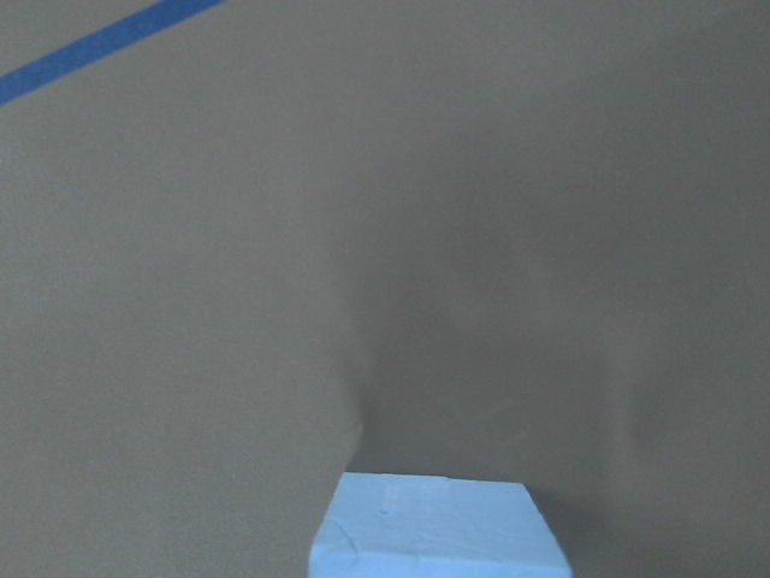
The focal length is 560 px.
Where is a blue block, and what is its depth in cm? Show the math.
Pixel: (391, 526)
Opposite edges: (321, 525), (546, 525)
Size in pixels = 546 − 321 = 225 px
True size ≈ 6.5 cm
Depth = focal length × true size / size in pixels = 560 × 6.5 / 225 = 16.2 cm
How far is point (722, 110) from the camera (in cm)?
19.1
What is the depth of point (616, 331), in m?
0.191
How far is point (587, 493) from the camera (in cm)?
19.2
